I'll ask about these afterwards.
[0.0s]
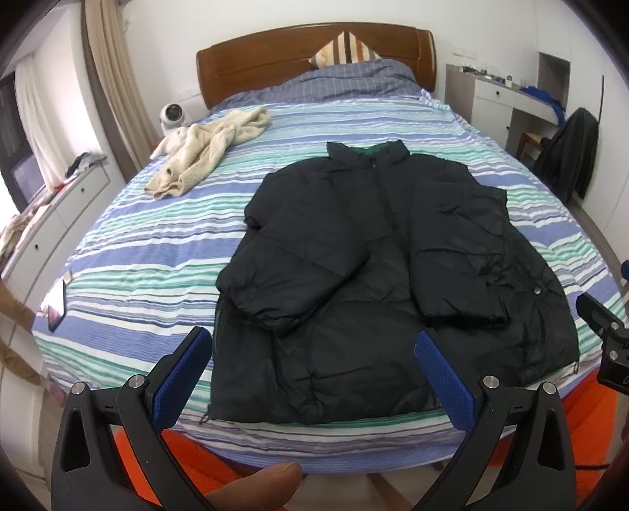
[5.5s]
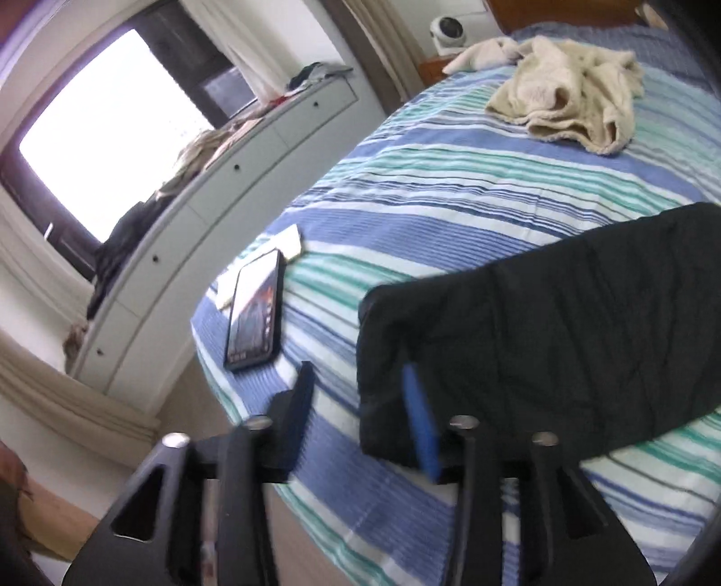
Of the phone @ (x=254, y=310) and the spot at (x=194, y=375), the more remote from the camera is the spot at (x=194, y=375).
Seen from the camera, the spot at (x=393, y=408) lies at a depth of 0.136 m.
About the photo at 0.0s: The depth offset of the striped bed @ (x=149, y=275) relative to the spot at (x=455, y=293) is 0.166 m.
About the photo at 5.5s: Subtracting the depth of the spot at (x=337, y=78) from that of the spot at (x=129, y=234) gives -0.217 m.
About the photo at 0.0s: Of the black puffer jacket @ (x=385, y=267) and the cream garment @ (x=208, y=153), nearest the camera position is the black puffer jacket.
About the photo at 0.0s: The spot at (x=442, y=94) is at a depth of 1.548 m.
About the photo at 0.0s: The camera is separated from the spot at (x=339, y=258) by 0.299 m.
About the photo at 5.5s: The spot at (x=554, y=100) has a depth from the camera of 0.239 m.
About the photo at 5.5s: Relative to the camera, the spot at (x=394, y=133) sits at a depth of 0.419 m.
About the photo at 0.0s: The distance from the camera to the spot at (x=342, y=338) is 0.235 m.
